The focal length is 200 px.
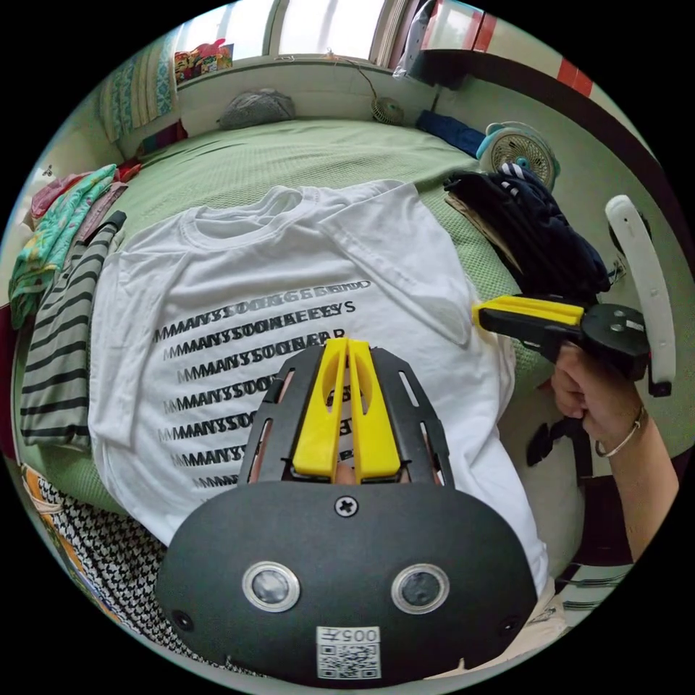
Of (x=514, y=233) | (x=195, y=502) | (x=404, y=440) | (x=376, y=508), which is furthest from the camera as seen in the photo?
(x=514, y=233)

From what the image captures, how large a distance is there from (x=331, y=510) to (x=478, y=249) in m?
0.440

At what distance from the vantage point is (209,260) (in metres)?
0.215

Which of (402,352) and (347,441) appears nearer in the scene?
(347,441)

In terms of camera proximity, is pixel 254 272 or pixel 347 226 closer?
pixel 254 272

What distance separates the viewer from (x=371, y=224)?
0.893 ft

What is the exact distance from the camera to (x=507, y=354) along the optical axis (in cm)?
24.2

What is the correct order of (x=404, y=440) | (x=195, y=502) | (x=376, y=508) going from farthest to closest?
(x=195, y=502)
(x=404, y=440)
(x=376, y=508)

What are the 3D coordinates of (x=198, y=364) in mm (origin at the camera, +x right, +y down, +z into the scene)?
(-166, 15, 184)

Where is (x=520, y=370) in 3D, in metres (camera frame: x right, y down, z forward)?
(0.263, 0.030, 0.251)

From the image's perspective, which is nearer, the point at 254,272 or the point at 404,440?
the point at 404,440

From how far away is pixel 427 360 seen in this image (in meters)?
0.214

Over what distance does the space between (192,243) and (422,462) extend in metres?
0.363

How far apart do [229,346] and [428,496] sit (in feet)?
0.709

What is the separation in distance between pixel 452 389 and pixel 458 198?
42.2 centimetres

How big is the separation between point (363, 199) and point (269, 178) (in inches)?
8.93

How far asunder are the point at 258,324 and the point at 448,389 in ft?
0.723

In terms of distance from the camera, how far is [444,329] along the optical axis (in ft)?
0.744

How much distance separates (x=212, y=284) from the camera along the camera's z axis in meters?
0.206

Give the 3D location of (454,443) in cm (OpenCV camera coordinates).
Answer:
(11.4, 10.2, 19.4)

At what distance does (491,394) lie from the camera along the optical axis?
216 mm

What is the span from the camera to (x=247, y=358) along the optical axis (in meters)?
0.192

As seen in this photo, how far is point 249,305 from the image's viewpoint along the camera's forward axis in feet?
0.688
